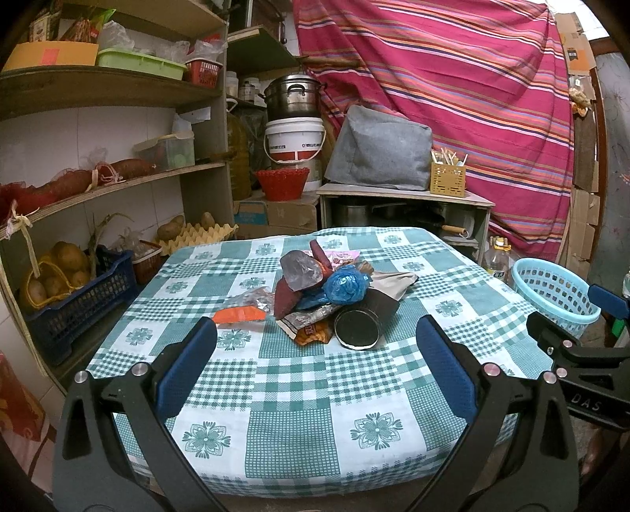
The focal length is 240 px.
Q: Ranking pixel (476, 297) and pixel (242, 397) by distance from the camera, which comes out farther?
A: pixel (476, 297)
Q: Which is nearer in depth, pixel (271, 395) or pixel (506, 300)?
A: pixel (271, 395)
Q: Would you say pixel (412, 205) lies more than 900 millimeters from where the camera is? Reply YES or NO.
A: YES
Q: Where along the depth axis is pixel (323, 169), counting from the camera? Use millimeters. Leave out the unit.
A: 1206
